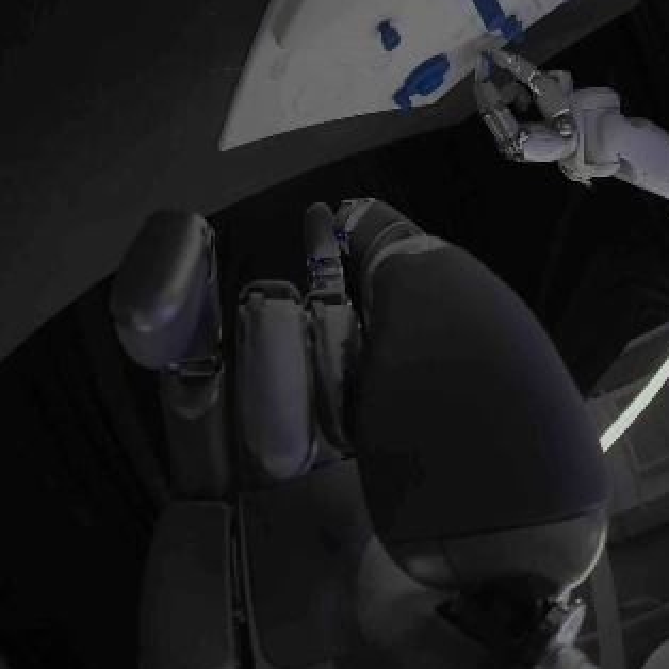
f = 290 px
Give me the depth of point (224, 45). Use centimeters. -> approximately 12.7 centimeters
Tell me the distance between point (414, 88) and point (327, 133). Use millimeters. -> approximately 121 millimeters
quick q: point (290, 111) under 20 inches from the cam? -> yes
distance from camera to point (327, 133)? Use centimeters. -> approximately 33.4 centimeters
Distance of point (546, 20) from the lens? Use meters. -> approximately 0.237 meters
